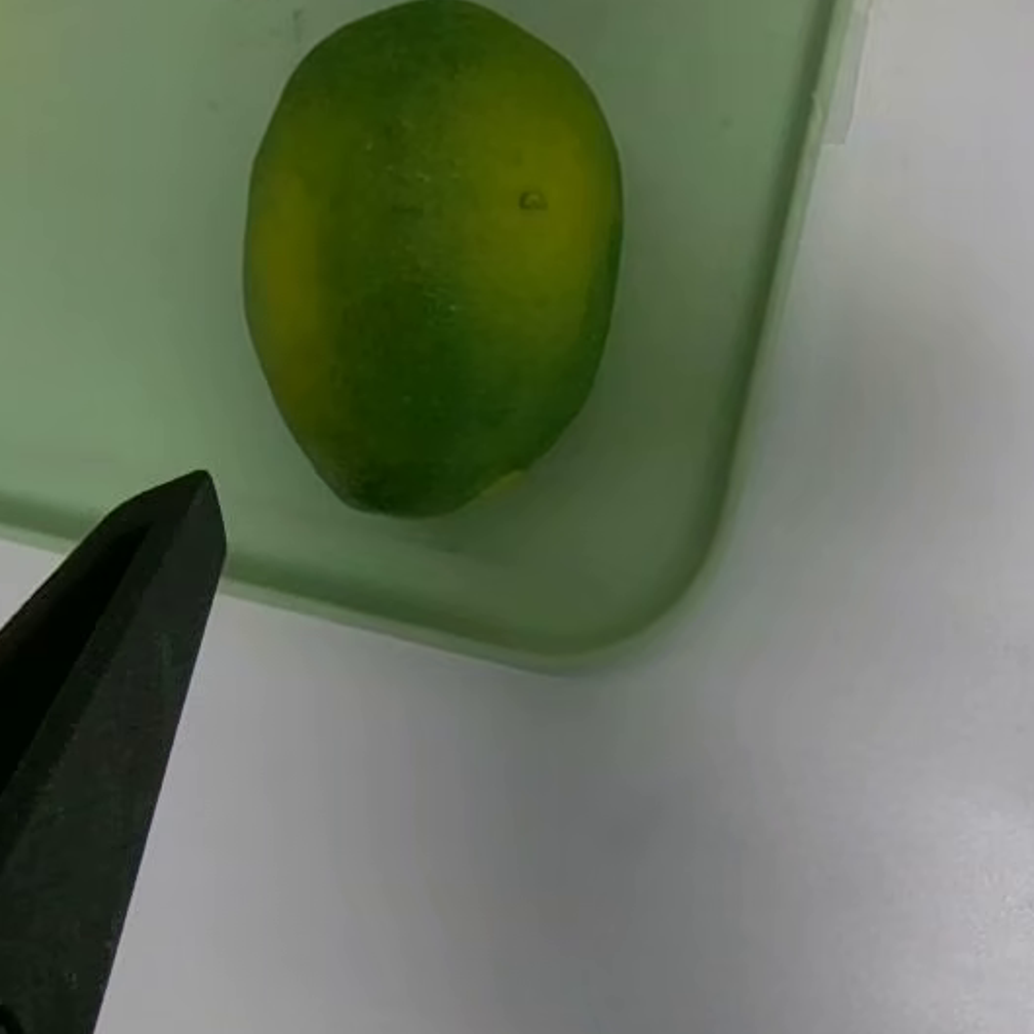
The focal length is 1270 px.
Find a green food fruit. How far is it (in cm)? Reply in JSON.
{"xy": [436, 174], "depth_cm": 18.6}
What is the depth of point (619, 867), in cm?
25.2
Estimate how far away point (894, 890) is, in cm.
24.3
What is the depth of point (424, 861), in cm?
25.8
